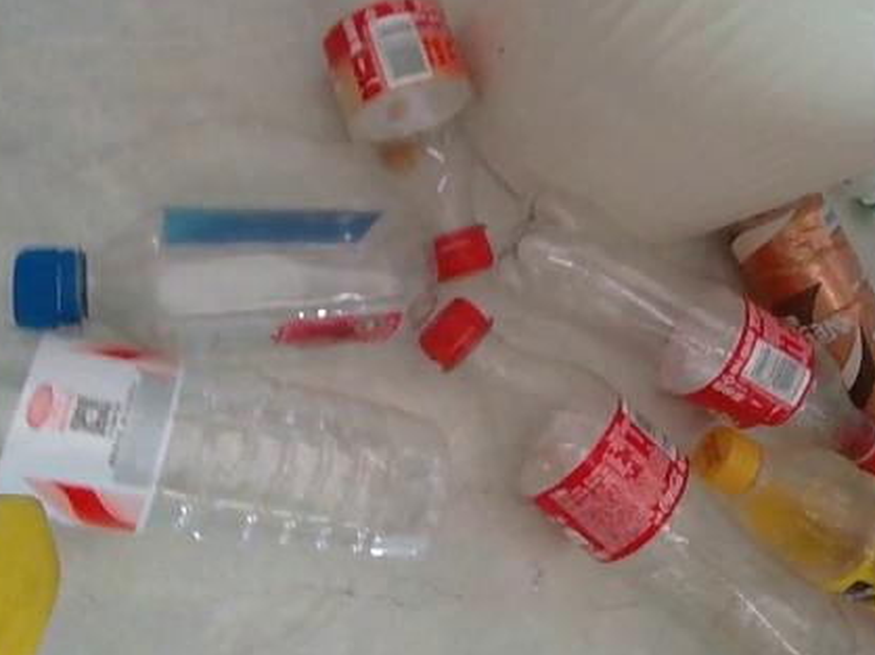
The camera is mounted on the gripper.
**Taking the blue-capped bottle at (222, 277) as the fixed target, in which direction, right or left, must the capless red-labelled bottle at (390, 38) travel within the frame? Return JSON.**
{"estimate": "left"}

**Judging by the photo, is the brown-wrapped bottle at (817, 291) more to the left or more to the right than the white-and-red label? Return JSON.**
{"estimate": "right"}

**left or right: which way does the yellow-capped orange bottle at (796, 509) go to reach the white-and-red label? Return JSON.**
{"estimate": "left"}

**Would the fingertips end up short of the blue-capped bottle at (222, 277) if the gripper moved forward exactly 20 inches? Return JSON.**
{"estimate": false}

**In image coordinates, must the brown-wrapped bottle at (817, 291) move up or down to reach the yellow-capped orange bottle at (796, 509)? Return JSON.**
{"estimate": "down"}

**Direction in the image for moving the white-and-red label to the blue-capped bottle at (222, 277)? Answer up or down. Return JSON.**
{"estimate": "up"}

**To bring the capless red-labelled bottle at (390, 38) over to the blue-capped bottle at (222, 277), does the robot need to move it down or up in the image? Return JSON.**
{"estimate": "down"}

